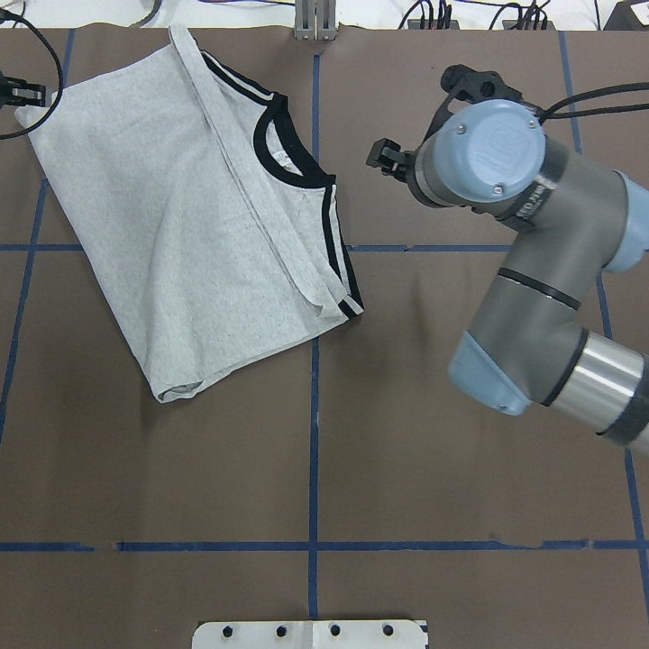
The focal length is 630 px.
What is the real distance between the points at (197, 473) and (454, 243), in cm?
47.1
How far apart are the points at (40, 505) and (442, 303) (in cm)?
57.3
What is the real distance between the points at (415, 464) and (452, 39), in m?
0.691
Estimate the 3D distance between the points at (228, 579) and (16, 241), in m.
0.552
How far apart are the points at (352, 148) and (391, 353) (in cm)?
33.4
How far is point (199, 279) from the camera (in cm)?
87.0
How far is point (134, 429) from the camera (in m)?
0.801
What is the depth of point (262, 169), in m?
0.929
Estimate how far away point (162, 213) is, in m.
0.898
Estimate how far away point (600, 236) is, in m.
0.513
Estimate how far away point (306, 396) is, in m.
0.821
